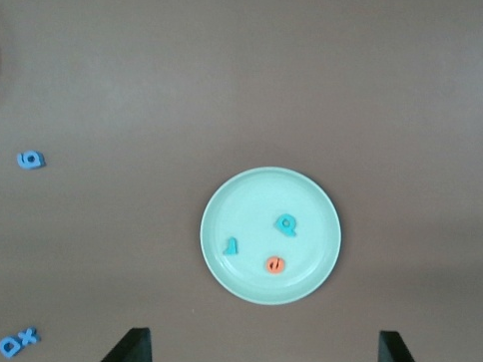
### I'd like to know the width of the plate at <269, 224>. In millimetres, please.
Just about 198 millimetres.

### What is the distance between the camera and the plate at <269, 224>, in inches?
22.1 inches or so.

